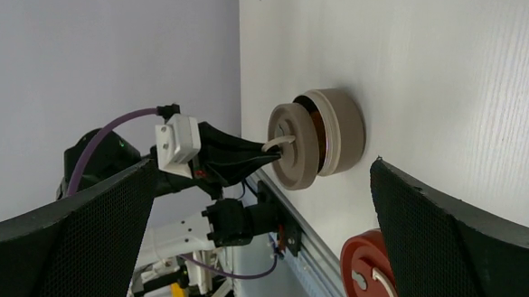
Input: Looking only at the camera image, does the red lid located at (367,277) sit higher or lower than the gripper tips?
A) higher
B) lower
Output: B)
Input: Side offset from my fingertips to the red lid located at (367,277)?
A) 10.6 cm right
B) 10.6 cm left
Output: A)
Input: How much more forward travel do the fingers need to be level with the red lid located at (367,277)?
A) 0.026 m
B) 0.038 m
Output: A)
